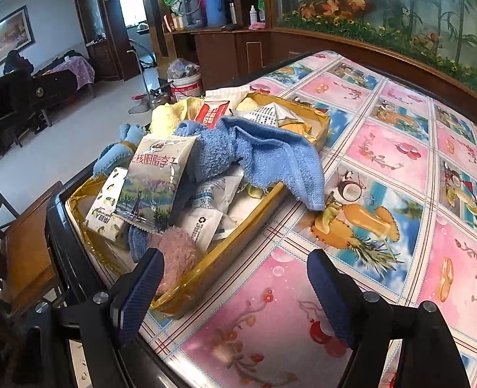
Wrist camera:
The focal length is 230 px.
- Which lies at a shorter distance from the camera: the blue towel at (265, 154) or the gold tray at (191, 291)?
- That's the gold tray.
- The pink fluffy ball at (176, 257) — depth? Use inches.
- About 5.8 inches from the camera.
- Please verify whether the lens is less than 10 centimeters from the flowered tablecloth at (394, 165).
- nope
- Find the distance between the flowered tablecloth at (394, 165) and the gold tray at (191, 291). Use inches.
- Looks like 11.7 inches.
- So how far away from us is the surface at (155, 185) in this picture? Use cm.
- Roughly 17.3 centimeters.
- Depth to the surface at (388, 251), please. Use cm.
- 18.5 centimeters.
